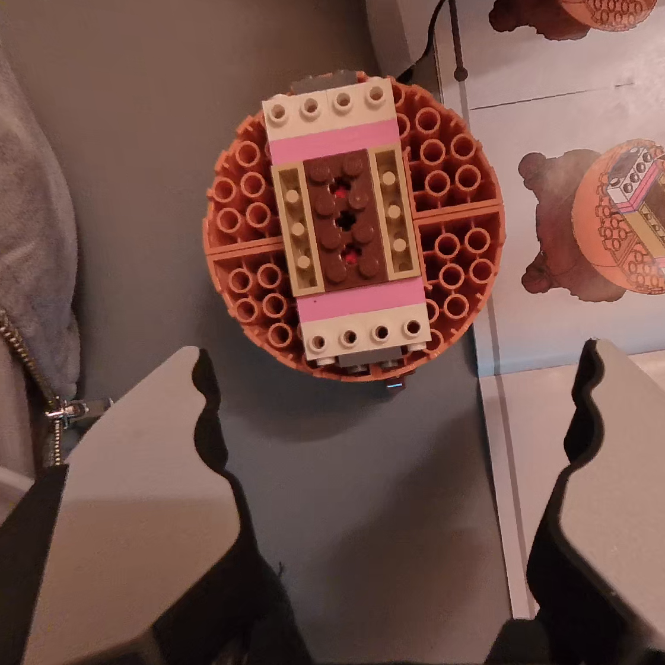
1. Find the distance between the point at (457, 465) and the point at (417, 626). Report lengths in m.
Looks like 0.068 m.
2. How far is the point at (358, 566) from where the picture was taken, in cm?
Somewhere near 18.3 cm.
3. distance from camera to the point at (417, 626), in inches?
The camera is 7.0 in from the point at (417, 626).
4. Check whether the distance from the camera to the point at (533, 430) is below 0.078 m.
no
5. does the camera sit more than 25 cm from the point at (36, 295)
no
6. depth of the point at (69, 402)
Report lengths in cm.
Its depth is about 20.0 cm.
